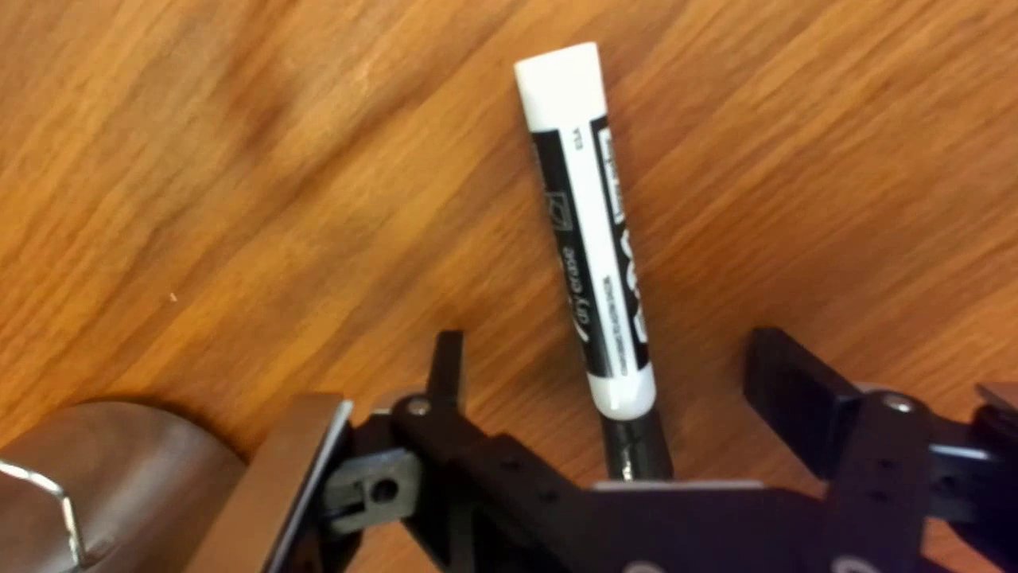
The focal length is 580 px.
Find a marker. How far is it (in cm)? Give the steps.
Location: (560, 82)
Edges: (564, 271), (632, 259)
Size in pixels = sqrt((632 - 564)^2 + (271 - 259)^2) = 69 px
Real size: about 1.7 cm
Depth = focal length * real size / size in pixels = 580 * 1.7 / 69 = 14.3 cm
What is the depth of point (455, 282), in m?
0.166
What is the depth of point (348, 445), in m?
0.111
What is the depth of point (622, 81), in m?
0.144
